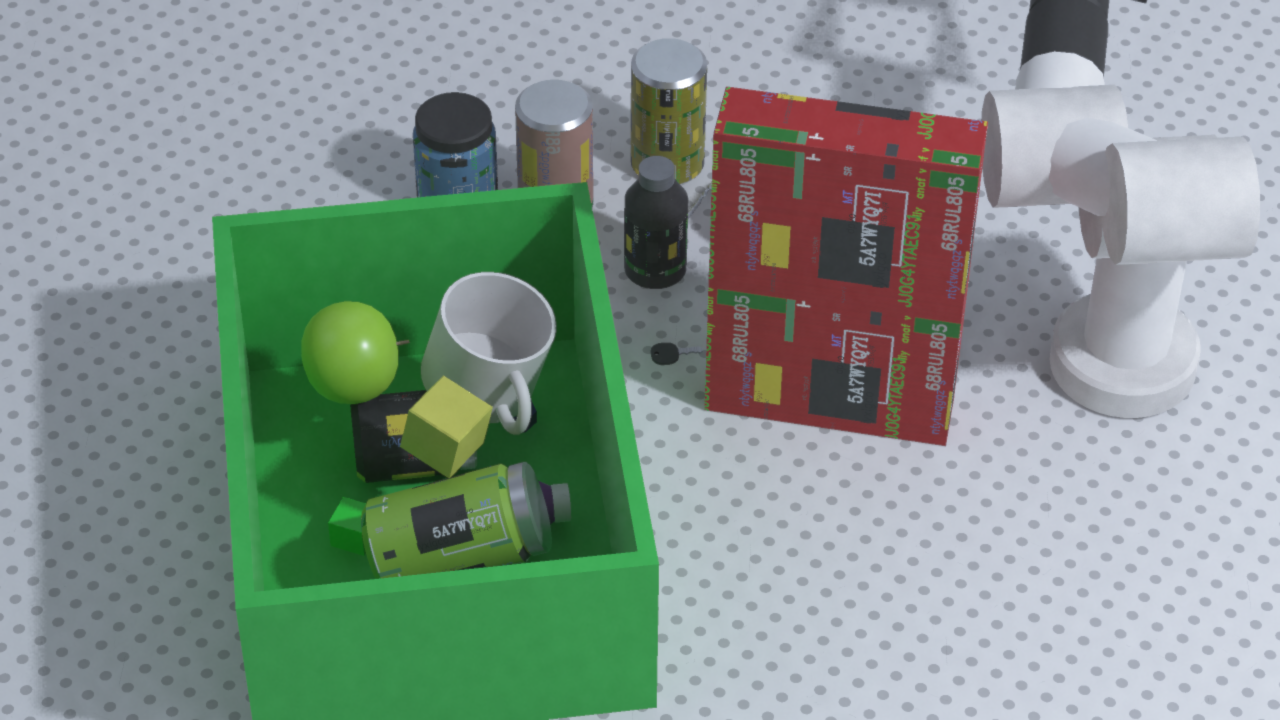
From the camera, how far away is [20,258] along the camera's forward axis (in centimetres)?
255.0

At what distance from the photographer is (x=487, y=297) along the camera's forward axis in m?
2.351

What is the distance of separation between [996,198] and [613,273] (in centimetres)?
37.6

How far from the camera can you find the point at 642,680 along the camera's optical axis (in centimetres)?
219.7

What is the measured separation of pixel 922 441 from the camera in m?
2.407

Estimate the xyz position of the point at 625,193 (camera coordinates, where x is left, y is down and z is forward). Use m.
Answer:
(0.012, -0.140, 2.493)

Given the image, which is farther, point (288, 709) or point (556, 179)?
point (556, 179)

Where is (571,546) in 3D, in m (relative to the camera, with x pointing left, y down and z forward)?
(0.054, 0.147, 2.328)

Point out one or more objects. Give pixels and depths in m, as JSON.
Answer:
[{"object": "bottle", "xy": [655, 226], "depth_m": 2.474}, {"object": "cube", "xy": [446, 426], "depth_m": 2.216}]

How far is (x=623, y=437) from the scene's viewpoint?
7.163 ft

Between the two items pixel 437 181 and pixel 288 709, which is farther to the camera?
pixel 437 181

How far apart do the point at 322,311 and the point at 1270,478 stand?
0.773m

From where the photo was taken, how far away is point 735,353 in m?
2.375

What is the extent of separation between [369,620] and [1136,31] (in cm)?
105.7

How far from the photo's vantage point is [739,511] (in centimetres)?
235.8

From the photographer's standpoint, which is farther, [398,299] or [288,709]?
[398,299]

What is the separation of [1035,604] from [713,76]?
0.663 m

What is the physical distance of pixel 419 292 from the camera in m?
2.417
